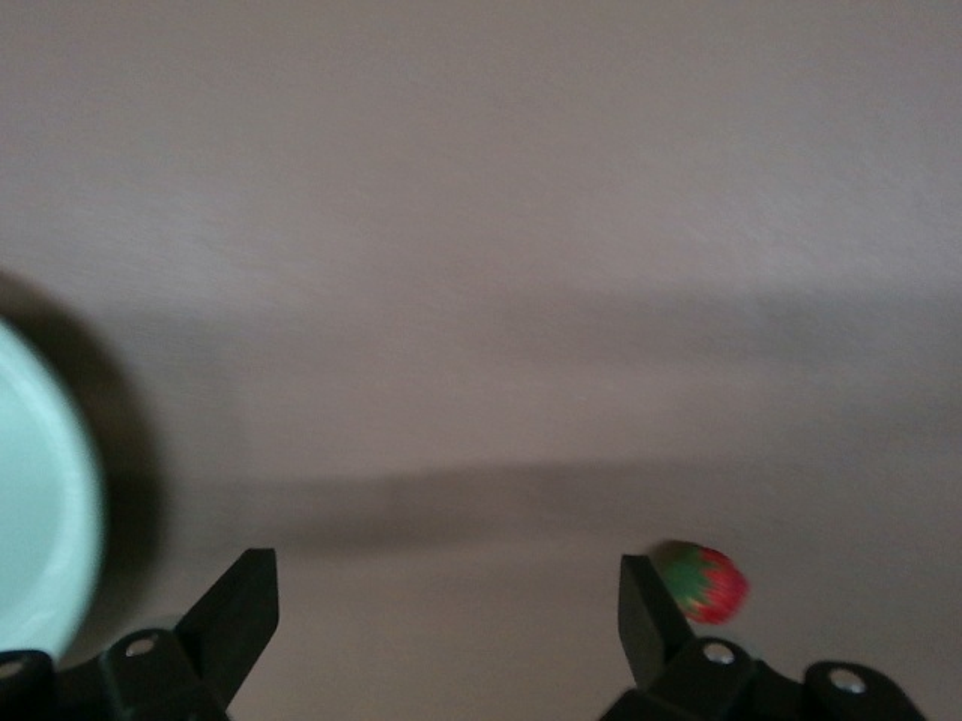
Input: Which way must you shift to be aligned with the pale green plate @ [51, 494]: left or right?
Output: Going by the photo, left.
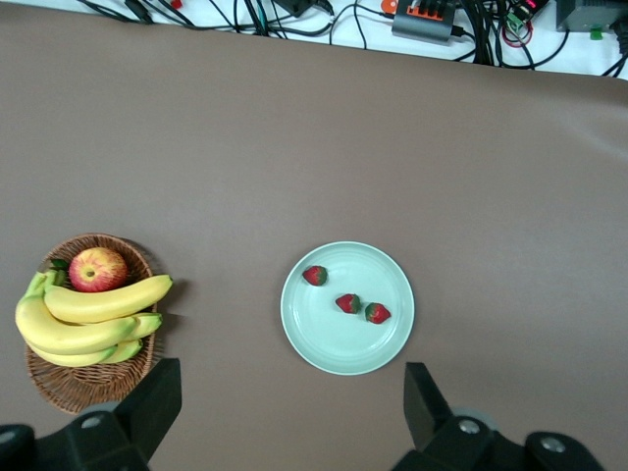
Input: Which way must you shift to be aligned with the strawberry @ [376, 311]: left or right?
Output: Going by the photo, right.
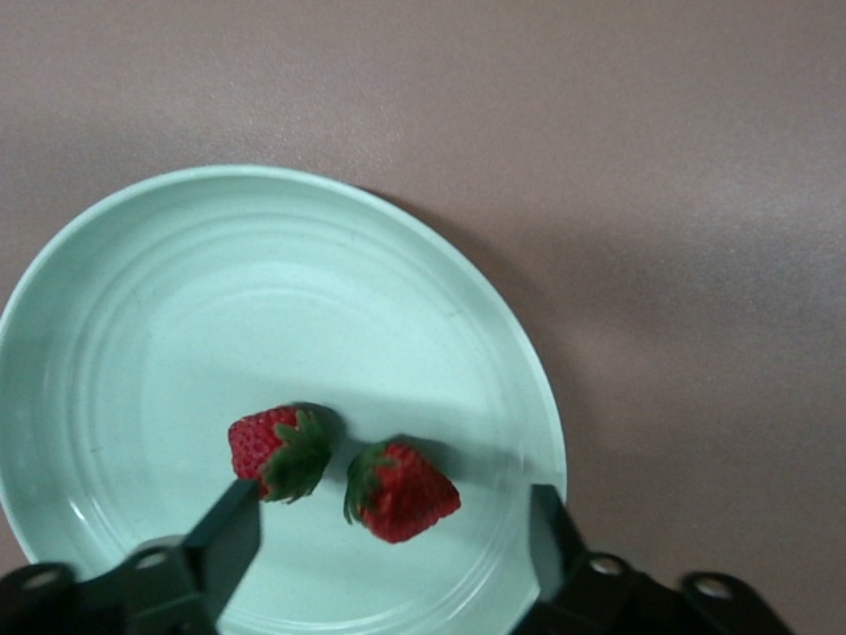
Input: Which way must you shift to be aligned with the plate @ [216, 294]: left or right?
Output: Going by the photo, left.
